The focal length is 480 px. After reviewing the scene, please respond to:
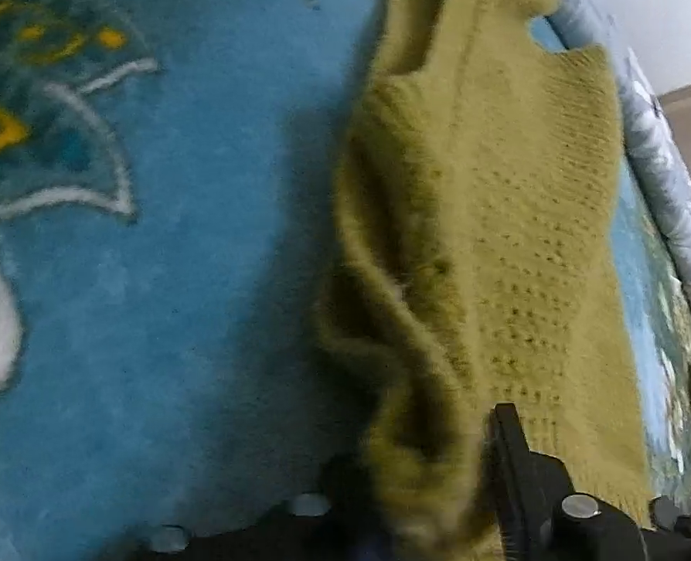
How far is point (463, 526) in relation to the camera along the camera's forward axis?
0.315 ft

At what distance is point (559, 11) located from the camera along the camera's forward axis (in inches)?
20.13

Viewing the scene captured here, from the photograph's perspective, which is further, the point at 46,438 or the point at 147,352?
the point at 147,352

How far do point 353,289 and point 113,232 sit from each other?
6.9cm

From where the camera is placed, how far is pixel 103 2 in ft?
0.340

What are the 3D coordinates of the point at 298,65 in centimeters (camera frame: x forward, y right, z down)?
(15.7, -1.9, -7.6)

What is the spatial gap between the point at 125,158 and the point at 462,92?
16.0 cm

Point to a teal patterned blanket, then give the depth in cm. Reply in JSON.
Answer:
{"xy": [122, 287], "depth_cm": 9.8}

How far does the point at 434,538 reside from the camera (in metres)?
0.094

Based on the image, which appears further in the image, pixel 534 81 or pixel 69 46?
pixel 534 81

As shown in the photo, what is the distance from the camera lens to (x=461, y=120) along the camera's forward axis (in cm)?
19.8

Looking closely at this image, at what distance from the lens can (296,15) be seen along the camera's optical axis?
16.2 centimetres

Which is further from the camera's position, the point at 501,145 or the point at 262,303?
the point at 501,145

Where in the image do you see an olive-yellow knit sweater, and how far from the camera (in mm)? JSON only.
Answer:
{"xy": [501, 226], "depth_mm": 192}

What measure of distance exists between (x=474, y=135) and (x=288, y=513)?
17.7 centimetres

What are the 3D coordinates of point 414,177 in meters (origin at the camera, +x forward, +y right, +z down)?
(0.141, 0.021, -0.032)

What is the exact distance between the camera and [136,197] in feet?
0.344

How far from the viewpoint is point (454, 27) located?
22.3 cm

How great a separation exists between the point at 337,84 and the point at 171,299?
0.354 ft
